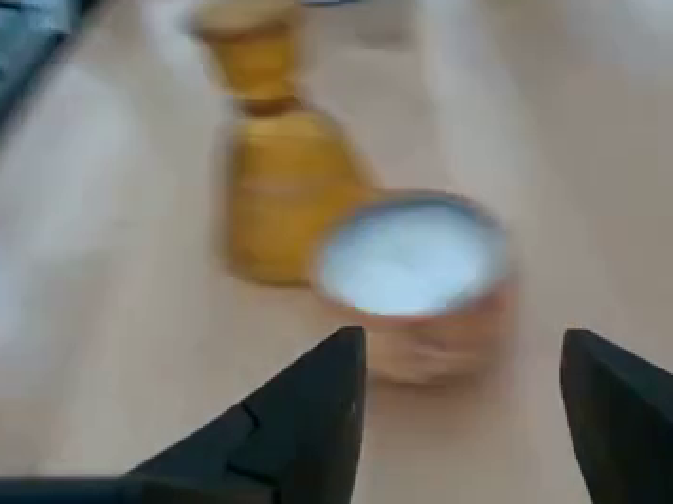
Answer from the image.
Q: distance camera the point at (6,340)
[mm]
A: Its depth is about 240 millimeters.
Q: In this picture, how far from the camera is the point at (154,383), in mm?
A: Close to 210 millimeters.
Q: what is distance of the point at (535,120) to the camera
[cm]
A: Roughly 28.7 centimeters.
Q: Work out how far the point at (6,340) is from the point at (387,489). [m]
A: Best guess: 0.155 meters.
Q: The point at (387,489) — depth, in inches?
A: 6.6 inches.
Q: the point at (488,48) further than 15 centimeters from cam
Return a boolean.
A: True
